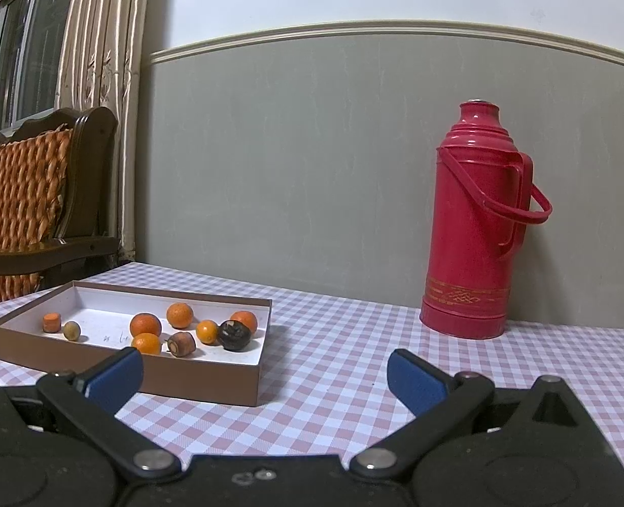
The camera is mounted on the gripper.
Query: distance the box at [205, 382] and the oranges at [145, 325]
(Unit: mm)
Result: 151 mm
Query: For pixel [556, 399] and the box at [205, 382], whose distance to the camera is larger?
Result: the box at [205, 382]
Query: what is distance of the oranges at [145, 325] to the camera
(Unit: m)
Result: 0.435 m
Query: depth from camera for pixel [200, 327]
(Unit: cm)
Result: 46.5 cm
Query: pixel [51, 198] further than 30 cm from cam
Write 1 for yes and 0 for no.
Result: 1
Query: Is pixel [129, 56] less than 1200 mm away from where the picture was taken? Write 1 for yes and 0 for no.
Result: 1
